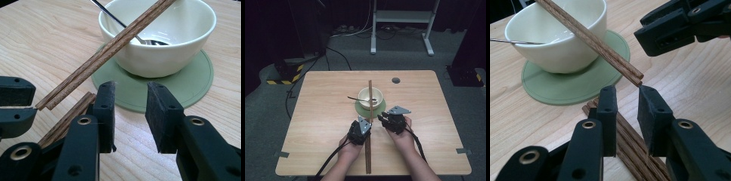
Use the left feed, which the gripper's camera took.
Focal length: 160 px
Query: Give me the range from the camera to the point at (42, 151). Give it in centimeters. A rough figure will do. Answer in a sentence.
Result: Measured from the camera, the point at (42, 151) is 6 centimeters away.
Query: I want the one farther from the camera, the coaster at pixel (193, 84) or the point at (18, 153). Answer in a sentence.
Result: Looking at the coaster at pixel (193, 84) and the point at (18, 153), the one further back is the coaster at pixel (193, 84).
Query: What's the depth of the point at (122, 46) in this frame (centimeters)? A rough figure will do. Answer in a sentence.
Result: The z-distance from the camera to the point at (122, 46) is 14 centimeters.
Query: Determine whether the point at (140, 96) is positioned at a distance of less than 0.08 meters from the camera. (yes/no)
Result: no
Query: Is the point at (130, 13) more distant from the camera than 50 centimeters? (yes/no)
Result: no
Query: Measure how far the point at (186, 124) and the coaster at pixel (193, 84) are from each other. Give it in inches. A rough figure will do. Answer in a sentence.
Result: Going straight from the point at (186, 124) to the coaster at pixel (193, 84) covers 6 inches.
